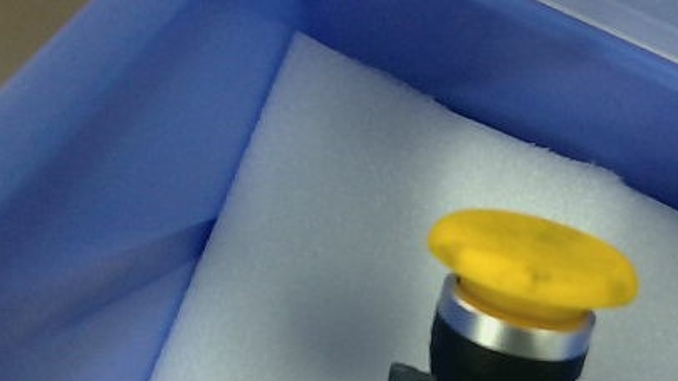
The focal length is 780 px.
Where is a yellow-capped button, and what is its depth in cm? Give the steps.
Position in the image: (529, 271)
Edge pixels: (429, 242), (630, 300)
Span in the image = √((630 - 429)² + (300 - 242)²) = 209 px
Actual span ≈ 4.0 cm
Distance = focal length · actual span / span in the image = 780 · 4.0 / 209 = 14.9 cm
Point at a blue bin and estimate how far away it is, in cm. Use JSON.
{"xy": [29, 262], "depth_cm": 11.6}
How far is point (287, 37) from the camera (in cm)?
19.6
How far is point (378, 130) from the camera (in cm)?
20.4
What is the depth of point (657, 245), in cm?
20.8
